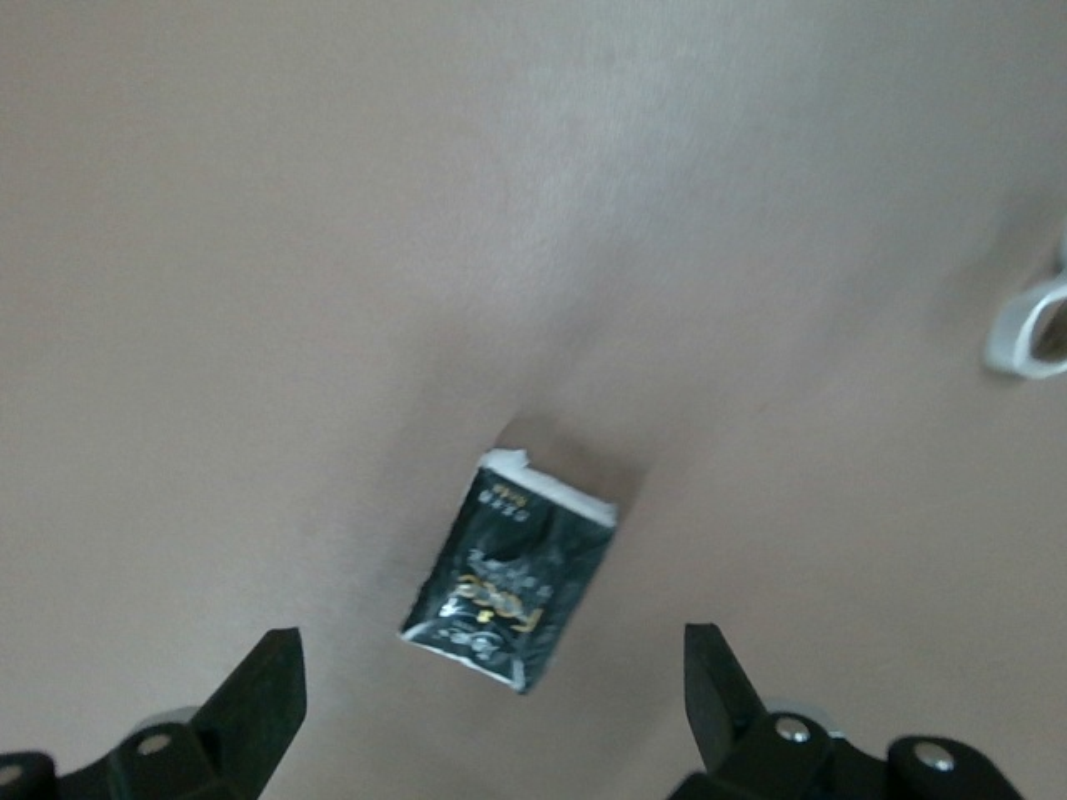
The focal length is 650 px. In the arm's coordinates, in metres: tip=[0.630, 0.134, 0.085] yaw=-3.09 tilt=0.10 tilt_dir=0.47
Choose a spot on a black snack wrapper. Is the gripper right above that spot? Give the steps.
Black snack wrapper: at (520, 557)
Going straight down, the gripper lands at: (519, 551)
Offset right in the picture ≈ 0.000 m
Offset up in the picture ≈ -0.002 m
Picture right, in the arm's axes = (cos(yaw), sin(yaw)) = (cos(-3.09), sin(-3.09)) = (-0.999, -0.052)
Picture up, in the arm's axes = (-sin(yaw), cos(yaw)) = (0.052, -0.999)
Move = offset right · picture right + offset up · picture up = 0.000 · (-0.999, -0.052) + (-0.002) · (0.052, -0.999) = (0.000, 0.002) m
Goal = tip + move = (0.630, 0.134) + (0.000, 0.002) = (0.630, 0.136) m
Distance to move = √(0.000² + 0.002²) = 0.002 m
Lined up (within 0.02 m)? 0.002 < 0.02, so yes
